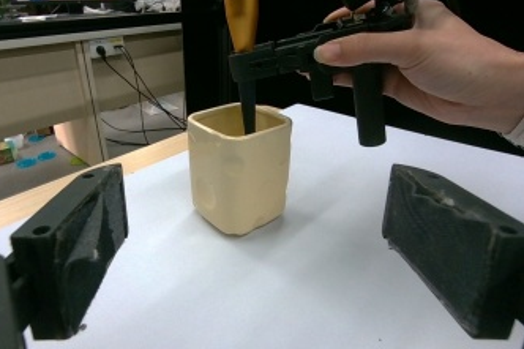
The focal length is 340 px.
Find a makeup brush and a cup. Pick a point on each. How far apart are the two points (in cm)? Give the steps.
Makeup brush: pixel (237, 11), depth ~ 28.6 cm
Cup: pixel (239, 161), depth ~ 29.9 cm
Offset in the image plane ~ 12.5 cm
Depth offset = 29.9 - 28.6 = 1.3 cm
Total distance = sqrt(offset in the image plane**2 + depth offset**2) = sqrt(12.5**2 + 1.3**2) = 12.6 cm
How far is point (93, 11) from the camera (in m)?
1.77
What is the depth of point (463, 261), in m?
0.07
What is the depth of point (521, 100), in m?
0.23
